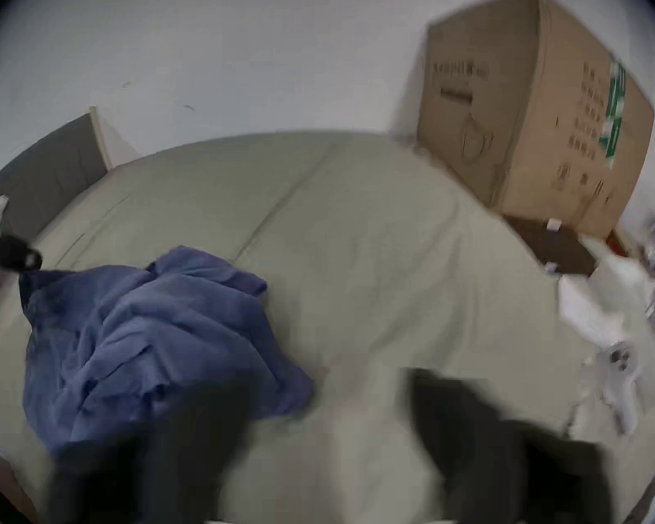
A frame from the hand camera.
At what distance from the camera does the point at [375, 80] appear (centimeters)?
The depth is 69.8 cm.
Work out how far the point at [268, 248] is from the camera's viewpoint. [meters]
Looks like 0.291 m.
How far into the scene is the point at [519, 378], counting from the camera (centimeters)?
15.9 cm, roughly.
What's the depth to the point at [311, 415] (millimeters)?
153 mm or so.
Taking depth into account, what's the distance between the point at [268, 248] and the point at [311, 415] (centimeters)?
~20.1 cm
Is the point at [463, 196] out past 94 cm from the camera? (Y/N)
N.
